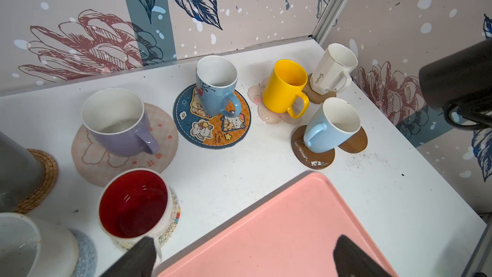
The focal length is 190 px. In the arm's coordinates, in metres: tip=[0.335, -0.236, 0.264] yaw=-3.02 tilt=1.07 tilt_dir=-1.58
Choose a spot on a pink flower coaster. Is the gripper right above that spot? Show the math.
Pink flower coaster: pixel (269, 115)
Going straight down, the gripper lands at: (207, 261)
Gap right in the picture ≈ 0.123 m
Gap up in the picture ≈ 0.295 m
Picture right, in the arm's axes = (cos(yaw), sin(yaw)) = (cos(-3.02), sin(-3.02)) = (-0.993, -0.121)
Picture up, in the arm's axes = (-sin(yaw), cos(yaw)) = (0.121, -0.993)
Move = gap right × picture right + gap up × picture up = 0.123 × (-0.993, -0.121) + 0.295 × (0.121, -0.993) = (-0.086, -0.308) m
New position = tip + move = (0.335, -0.236) + (-0.086, -0.308) = (0.249, -0.544) m
Distance to move = √((-0.086)² + (-0.308)²) = 0.320 m
Lined up (within 0.02 m)? 0.320 ≥ 0.02, so no
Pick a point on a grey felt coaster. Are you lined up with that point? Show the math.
Grey felt coaster: pixel (85, 259)
Going straight down, the gripper lands at: (207, 261)
Gap right in the picture ≈ -0.169 m
Gap up in the picture ≈ 0.000 m
Picture right, in the arm's axes = (cos(yaw), sin(yaw)) = (cos(-3.02), sin(-3.02)) = (-0.993, -0.121)
Picture up, in the arm's axes = (-sin(yaw), cos(yaw)) = (0.121, -0.993)
Move = gap right × picture right + gap up × picture up = -0.169 × (-0.993, -0.121) + 0.000 × (0.121, -0.993) = (0.168, 0.020) m
New position = tip + move = (0.335, -0.236) + (0.168, 0.020) = (0.503, -0.216) m
Distance to move = √(0.168² + 0.020²) = 0.169 m
Lined up (within 0.02 m)? 0.169 ≥ 0.02, so no
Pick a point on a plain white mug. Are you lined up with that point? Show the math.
Plain white mug: pixel (21, 257)
Going straight down, the gripper lands at: (207, 261)
Gap right in the picture ≈ -0.239 m
Gap up in the picture ≈ 0.001 m
Picture right, in the arm's axes = (cos(yaw), sin(yaw)) = (cos(-3.02), sin(-3.02)) = (-0.993, -0.121)
Picture up, in the arm's axes = (-sin(yaw), cos(yaw)) = (0.121, -0.993)
Move = gap right × picture right + gap up × picture up = -0.239 × (-0.993, -0.121) + 0.001 × (0.121, -0.993) = (0.237, 0.028) m
New position = tip + move = (0.335, -0.236) + (0.237, 0.028) = (0.572, -0.208) m
Distance to move = √(0.237² + 0.028²) = 0.239 m
Lined up (within 0.02 m)? 0.239 ≥ 0.02, so no
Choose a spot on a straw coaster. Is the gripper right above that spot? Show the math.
Straw coaster: pixel (43, 176)
Going straight down, the gripper lands at: (207, 261)
Gap right in the picture ≈ -0.271 m
Gap up in the picture ≈ 0.105 m
Picture right, in the arm's axes = (cos(yaw), sin(yaw)) = (cos(-3.02), sin(-3.02)) = (-0.993, -0.121)
Picture up, in the arm's axes = (-sin(yaw), cos(yaw)) = (0.121, -0.993)
Move = gap right × picture right + gap up × picture up = -0.271 × (-0.993, -0.121) + 0.105 × (0.121, -0.993) = (0.282, -0.071) m
New position = tip + move = (0.335, -0.236) + (0.282, -0.071) = (0.617, -0.307) m
Distance to move = √(0.282² + (-0.071)²) = 0.291 m
Lined up (within 0.02 m)? 0.291 ≥ 0.02, so no
